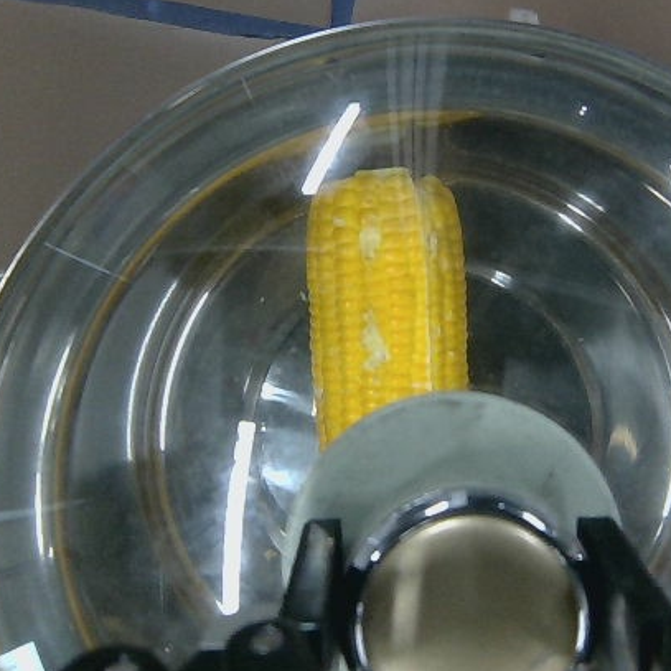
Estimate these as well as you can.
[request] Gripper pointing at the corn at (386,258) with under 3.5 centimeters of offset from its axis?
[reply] No
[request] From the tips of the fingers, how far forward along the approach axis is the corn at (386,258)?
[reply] Around 2.8 inches
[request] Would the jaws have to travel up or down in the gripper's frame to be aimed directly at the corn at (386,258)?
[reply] Up
